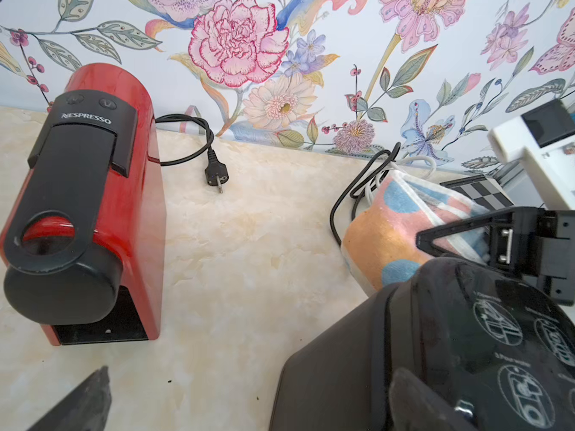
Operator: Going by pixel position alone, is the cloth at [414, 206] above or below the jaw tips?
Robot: Above.
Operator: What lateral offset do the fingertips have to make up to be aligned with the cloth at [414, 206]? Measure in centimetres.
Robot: 16 cm to the right.
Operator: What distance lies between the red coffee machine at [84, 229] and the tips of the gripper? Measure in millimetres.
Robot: Approximately 124 mm.
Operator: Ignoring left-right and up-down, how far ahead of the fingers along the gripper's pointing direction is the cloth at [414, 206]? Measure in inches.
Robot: Approximately 8 in.
